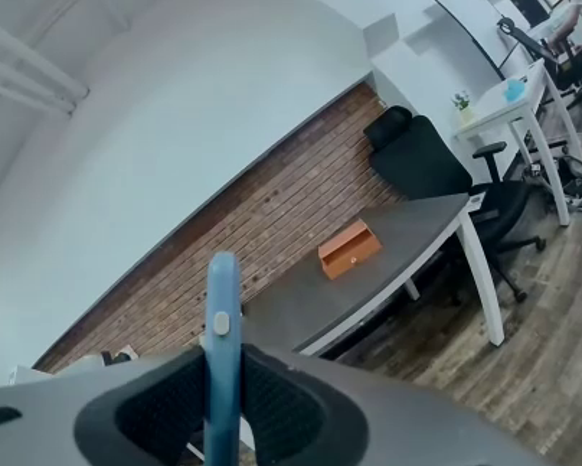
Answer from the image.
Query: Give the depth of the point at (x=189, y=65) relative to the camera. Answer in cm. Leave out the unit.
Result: 116.1
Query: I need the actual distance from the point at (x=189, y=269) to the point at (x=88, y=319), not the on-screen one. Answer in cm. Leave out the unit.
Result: 109.1
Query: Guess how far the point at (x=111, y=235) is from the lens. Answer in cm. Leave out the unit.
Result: 110.7
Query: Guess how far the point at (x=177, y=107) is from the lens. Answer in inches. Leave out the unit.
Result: 45.6
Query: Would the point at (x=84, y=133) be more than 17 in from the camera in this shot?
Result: Yes
